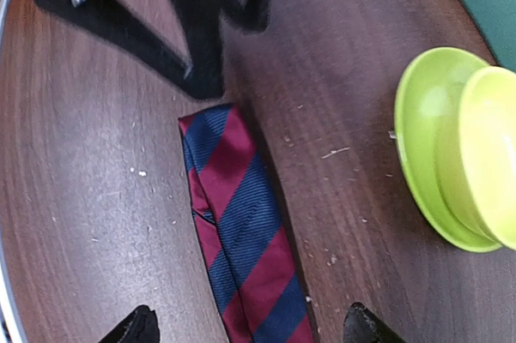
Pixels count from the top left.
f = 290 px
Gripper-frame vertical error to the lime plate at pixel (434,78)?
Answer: Up 7.6 cm
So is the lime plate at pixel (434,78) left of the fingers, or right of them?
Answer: Right
